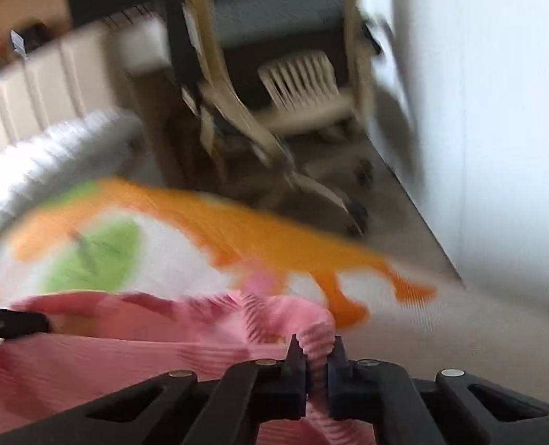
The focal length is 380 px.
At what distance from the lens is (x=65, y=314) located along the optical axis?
0.752 ft

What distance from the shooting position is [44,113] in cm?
129.3

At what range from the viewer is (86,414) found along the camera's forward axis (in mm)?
66

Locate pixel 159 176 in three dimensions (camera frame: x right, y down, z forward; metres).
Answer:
(-0.474, -0.191, 1.541)

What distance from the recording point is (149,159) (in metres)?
1.468

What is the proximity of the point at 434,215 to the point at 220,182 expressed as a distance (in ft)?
2.889

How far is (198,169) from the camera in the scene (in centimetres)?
170.9

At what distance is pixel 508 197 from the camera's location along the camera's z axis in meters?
0.596

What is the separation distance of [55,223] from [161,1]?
1.798 feet

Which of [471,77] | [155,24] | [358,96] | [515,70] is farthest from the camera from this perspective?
[155,24]

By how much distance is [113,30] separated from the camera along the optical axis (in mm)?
1238

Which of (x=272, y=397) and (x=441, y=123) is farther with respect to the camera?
(x=441, y=123)

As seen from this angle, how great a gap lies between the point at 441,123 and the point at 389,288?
2.453 ft

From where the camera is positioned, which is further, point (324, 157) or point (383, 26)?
point (324, 157)

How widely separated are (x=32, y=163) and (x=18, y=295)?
730 millimetres

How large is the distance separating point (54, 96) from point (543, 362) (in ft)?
5.216

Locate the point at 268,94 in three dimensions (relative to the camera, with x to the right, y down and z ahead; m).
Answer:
(-0.020, -0.323, 0.943)

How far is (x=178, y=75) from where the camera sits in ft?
2.658

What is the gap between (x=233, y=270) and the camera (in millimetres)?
284

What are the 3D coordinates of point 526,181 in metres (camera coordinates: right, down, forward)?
(0.396, -0.073, 0.521)

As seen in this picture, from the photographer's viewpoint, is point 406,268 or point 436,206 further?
point 436,206

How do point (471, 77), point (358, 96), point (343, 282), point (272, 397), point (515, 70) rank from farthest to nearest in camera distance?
1. point (358, 96)
2. point (471, 77)
3. point (515, 70)
4. point (343, 282)
5. point (272, 397)

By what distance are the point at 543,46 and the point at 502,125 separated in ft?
0.641
